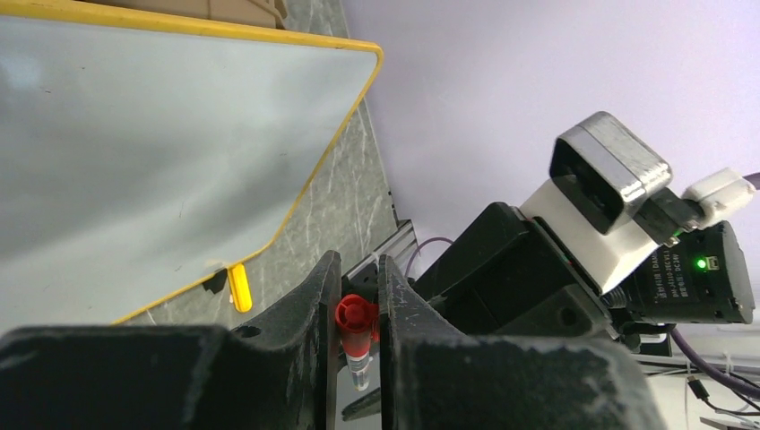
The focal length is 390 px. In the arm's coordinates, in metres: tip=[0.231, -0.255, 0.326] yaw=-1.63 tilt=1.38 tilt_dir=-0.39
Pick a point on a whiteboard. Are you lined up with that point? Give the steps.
Whiteboard: at (169, 129)
Spot straight below the gripper: (86, 289)
Gap right in the image ≈ -0.024 m, ignoring height (the point only appears right of the landing spot because of the viewpoint)
Gap up in the image ≈ 0.078 m
Image right, in the arm's axes = (cos(yaw), sin(yaw)) = (cos(-1.63), sin(-1.63)) = (-0.059, -0.998)
Image up, in the arm's axes = (-sin(yaw), cos(yaw)) = (0.998, -0.059)
Move = gap right × image right + gap up × image up = -0.024 × (-0.059, -0.998) + 0.078 × (0.998, -0.059) = (0.079, 0.019) m
Goal = tip + move = (0.231, -0.255) + (0.079, 0.019) = (0.310, -0.236) m
Distance to move = √(0.079² + 0.019²) = 0.081 m
Lined up (within 0.02 m)? 0.081 ≥ 0.02, so no
